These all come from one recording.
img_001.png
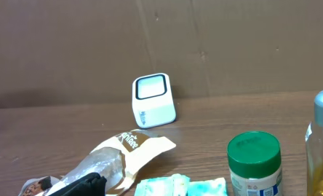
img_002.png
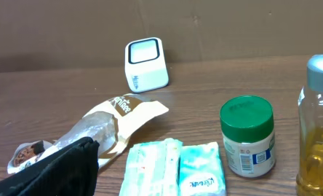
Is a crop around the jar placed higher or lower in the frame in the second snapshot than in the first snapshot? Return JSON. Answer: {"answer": "higher"}
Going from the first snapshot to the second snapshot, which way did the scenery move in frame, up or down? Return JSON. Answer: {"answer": "up"}
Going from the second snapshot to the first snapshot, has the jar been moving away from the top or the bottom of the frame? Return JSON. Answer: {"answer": "the top"}
